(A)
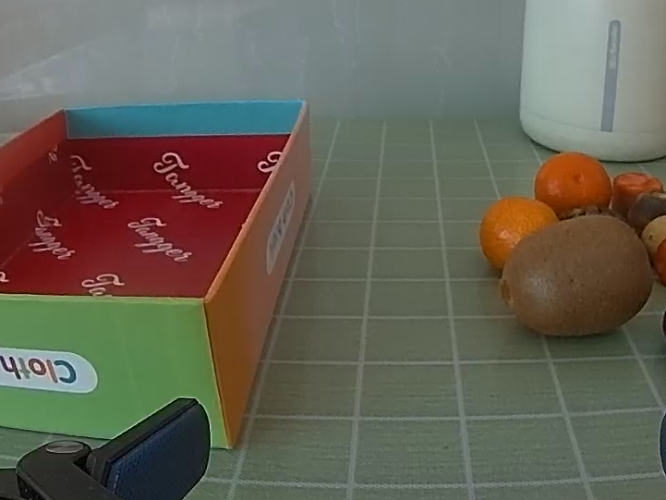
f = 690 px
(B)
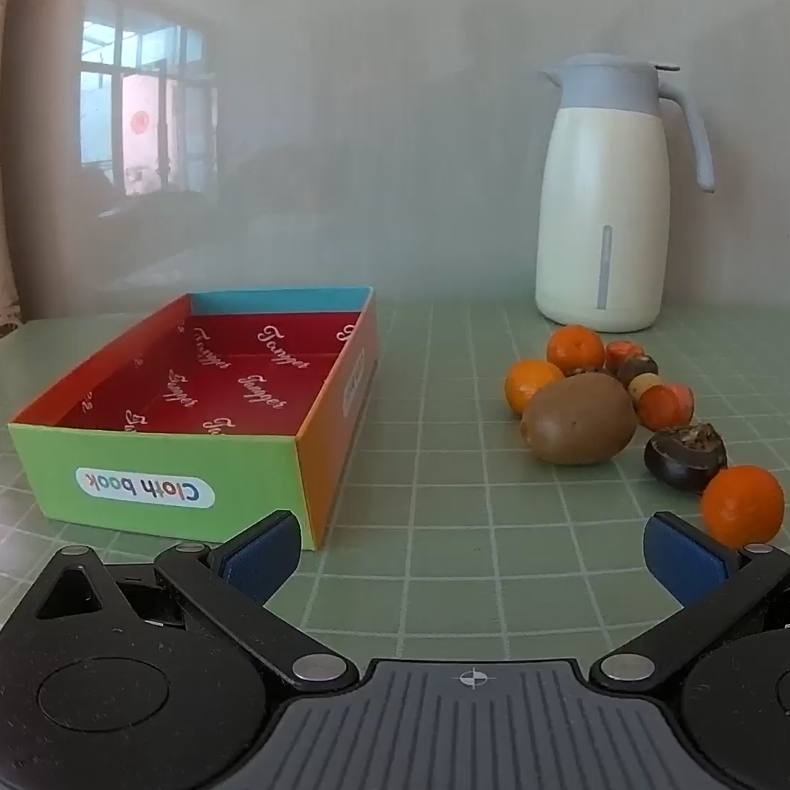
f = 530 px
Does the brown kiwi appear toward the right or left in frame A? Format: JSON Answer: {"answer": "right"}
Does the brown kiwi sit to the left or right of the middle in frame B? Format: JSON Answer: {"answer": "right"}
